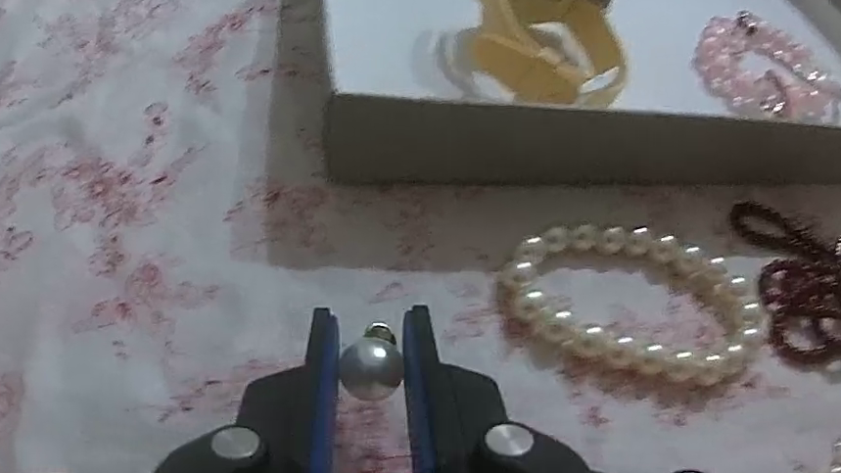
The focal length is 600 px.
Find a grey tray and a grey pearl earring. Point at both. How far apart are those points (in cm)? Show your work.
Grey tray: at (629, 150), depth ≈ 17.6 cm
Grey pearl earring: at (371, 367), depth ≈ 11.6 cm
Gap across the image ≈ 9.3 cm
Depth gap = 17.6 − 11.6 = 6.0 cm
Straight-line distance = √(gap across the image² + depth gap²) = √(9.3² + 6.0²) = 11.1 cm
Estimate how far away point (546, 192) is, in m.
0.186
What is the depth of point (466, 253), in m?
0.169
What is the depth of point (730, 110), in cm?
22.6
